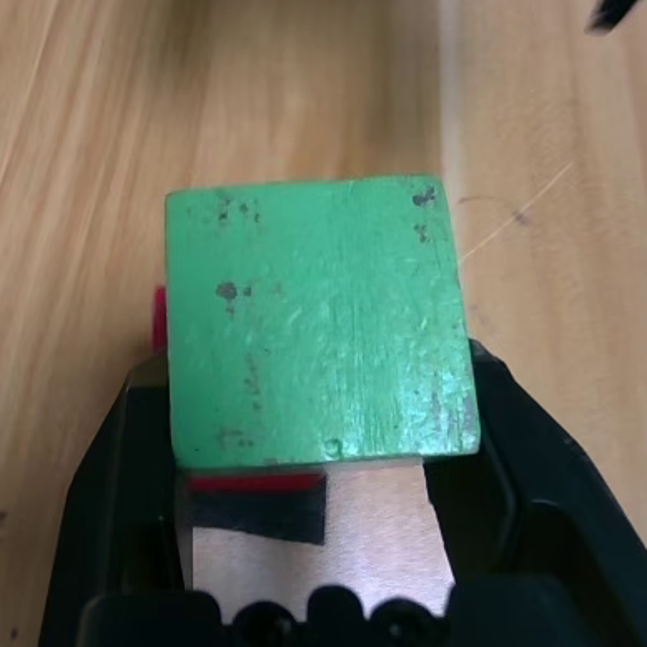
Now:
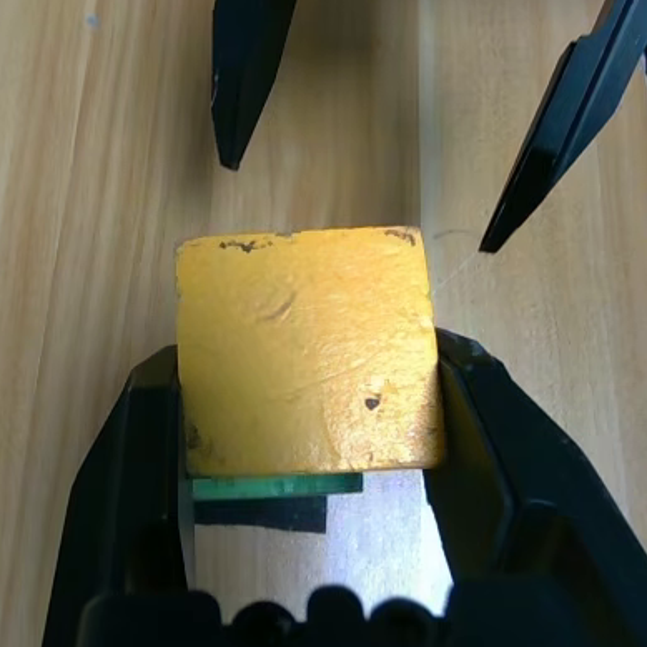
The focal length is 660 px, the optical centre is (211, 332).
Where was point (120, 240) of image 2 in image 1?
[84, 171]
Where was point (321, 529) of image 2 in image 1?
[319, 539]
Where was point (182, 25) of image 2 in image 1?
out of view
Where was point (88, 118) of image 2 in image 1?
[59, 38]
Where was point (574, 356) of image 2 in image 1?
[624, 347]
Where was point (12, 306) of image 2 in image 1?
out of view
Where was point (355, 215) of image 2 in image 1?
[367, 169]
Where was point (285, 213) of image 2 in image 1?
[285, 160]
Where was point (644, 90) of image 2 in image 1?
out of view
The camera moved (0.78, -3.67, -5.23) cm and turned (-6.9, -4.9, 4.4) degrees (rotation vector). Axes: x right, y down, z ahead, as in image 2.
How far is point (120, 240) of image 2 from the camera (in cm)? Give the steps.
Same point in image 1: (84, 171)
Lens distortion: small
With the camera's turn undone = (84, 171) rotated by (6.9, 4.9, -4.4) degrees = (123, 95)
Parallax in y = 95 - 240 = -145 px
Pixels from centre = 95 - 332 = -237 px
Depth = (focal length · move down - pixels from centre · move ahead) / parallax = (660 · (-3.67) - (-237) · (-5.23)) / (-145) = (-2422.2 - 1239.51) / (-145) = -3661.71 / (-145) = 25.3 cm
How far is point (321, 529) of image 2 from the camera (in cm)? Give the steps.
Same point in image 1: (319, 539)
Lens distortion: small
With the camera's turn undone = (319, 539) rotated by (6.9, 4.9, -4.4) degrees = (386, 447)
Parallax in y = 447 - 529 = -82 px
Pixels from centre = 447 - 332 = 115 px
Depth = (focal length · move down - pixels from centre · move ahead) / parallax = (660 · (-3.67) - 115 · (-5.23)) / (-82) = (-2422.2 - (-601.45)) / (-82) = -1820.75 / (-82) = 22.2 cm
